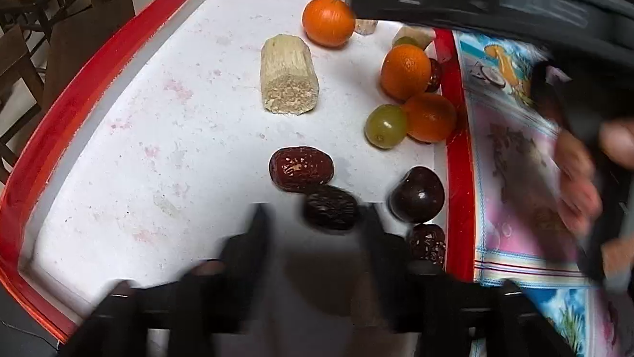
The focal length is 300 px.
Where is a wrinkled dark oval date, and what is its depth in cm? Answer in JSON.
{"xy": [296, 169], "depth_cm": 13.1}
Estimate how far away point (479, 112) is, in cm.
22.0
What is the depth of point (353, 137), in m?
0.168
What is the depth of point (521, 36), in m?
0.074
